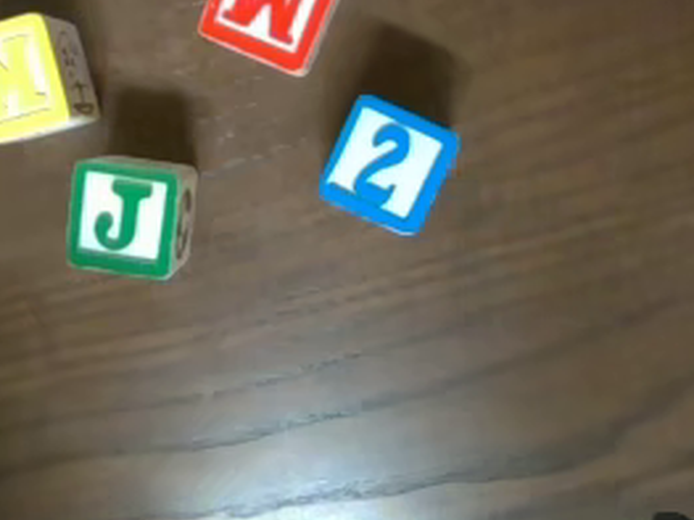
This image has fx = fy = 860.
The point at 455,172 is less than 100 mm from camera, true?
nope

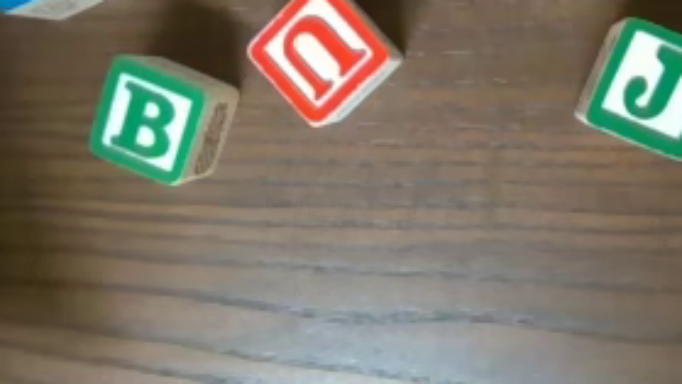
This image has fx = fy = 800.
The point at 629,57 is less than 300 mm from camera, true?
yep

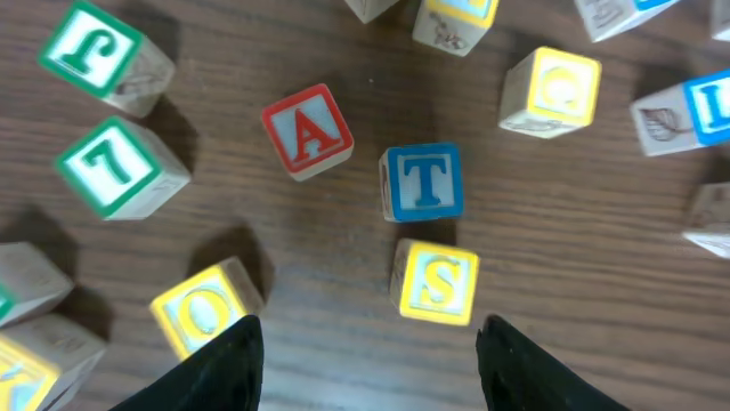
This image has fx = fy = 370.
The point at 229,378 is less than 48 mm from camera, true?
nope

